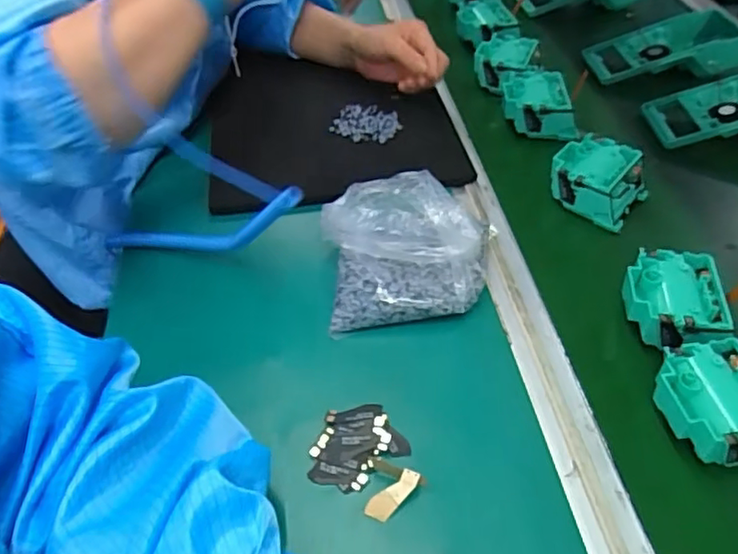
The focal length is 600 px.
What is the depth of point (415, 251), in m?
0.452
